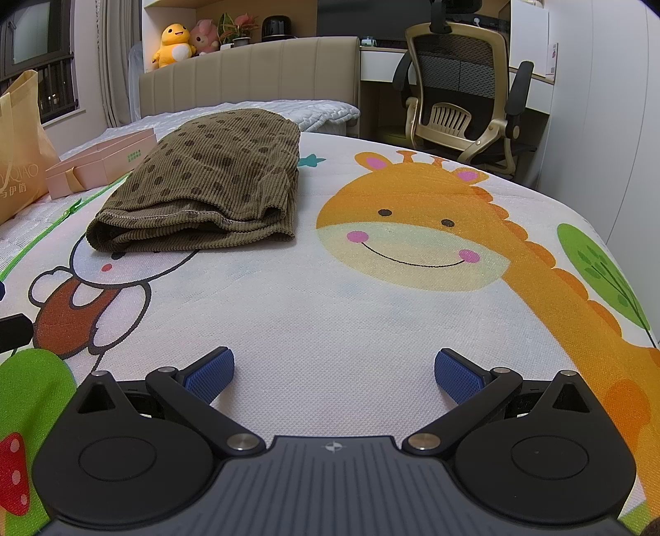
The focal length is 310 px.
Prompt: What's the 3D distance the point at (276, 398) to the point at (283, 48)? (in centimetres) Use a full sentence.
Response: distance from the point at (276, 398) to the point at (283, 48) is roughly 154.7 centimetres

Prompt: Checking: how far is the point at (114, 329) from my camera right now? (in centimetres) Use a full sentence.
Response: From the viewpoint of this photo, the point at (114, 329) is 16.5 centimetres away.

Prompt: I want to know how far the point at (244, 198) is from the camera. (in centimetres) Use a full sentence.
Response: From where the picture was taken, the point at (244, 198) is about 25.9 centimetres away.

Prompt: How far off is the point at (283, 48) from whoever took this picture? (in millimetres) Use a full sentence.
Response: The distance between the lens and the point at (283, 48) is 1145 millimetres.

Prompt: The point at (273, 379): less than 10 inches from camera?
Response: yes

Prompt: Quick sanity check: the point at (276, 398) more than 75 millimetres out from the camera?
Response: yes

